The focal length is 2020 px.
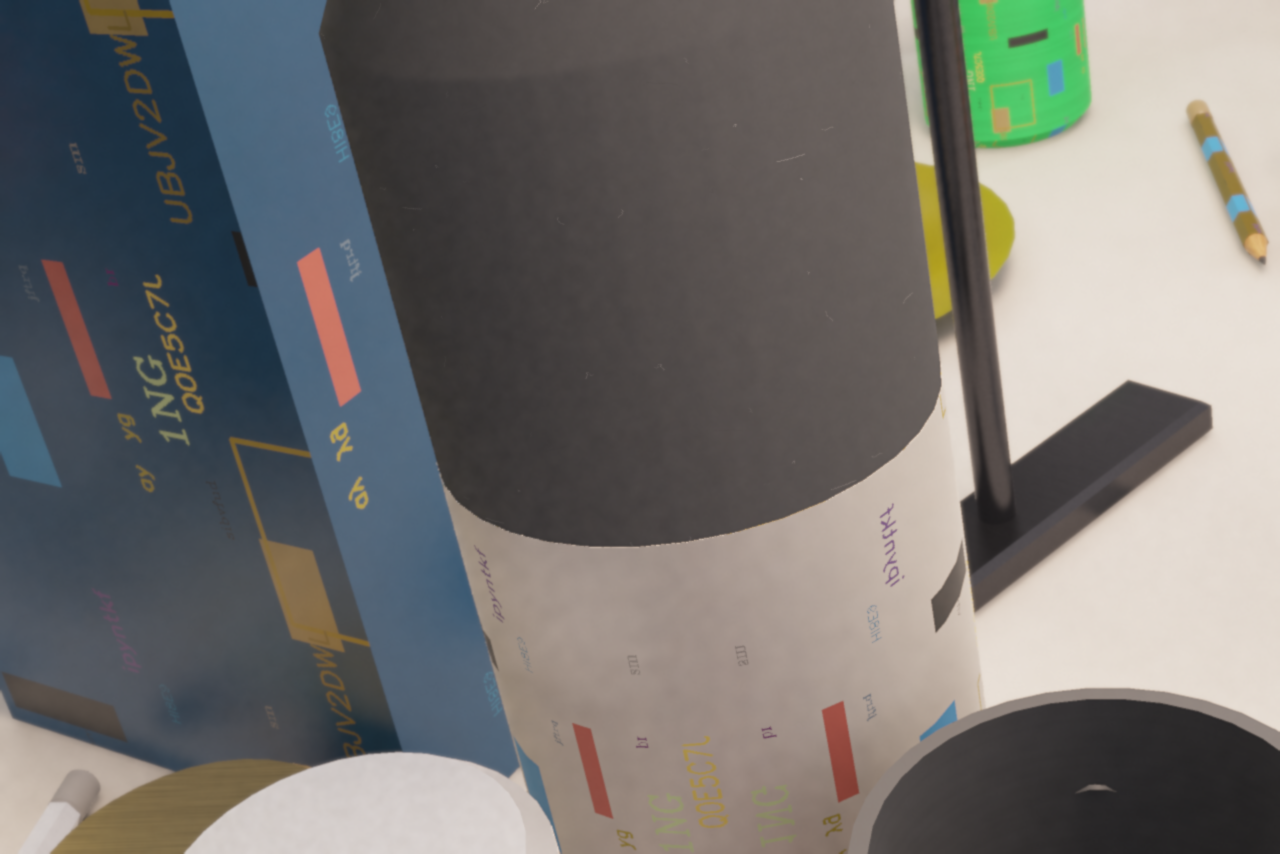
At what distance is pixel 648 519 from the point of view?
308 millimetres

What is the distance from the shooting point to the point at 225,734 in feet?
1.708

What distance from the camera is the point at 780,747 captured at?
0.330m

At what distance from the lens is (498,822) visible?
0.312 m

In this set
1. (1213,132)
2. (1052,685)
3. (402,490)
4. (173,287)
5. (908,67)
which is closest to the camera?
(173,287)

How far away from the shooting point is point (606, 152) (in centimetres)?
27.8

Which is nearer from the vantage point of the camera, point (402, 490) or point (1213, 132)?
point (402, 490)

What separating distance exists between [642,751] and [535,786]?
3.6 cm

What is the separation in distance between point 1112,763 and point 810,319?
9.4cm

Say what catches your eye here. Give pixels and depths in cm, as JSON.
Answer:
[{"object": "pencil", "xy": [1228, 180], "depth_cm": 72.2}]

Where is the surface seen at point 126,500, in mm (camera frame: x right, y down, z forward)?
(-124, 18, 489)

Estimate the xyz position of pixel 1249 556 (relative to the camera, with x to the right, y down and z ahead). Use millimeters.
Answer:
(163, 35, 540)

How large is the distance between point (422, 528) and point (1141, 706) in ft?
0.661

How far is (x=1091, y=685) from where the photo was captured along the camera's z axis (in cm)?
50.6

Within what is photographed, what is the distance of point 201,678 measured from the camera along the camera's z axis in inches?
20.18

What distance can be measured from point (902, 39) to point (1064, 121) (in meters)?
0.156

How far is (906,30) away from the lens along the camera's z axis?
3.098 feet

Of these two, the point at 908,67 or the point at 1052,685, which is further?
the point at 908,67
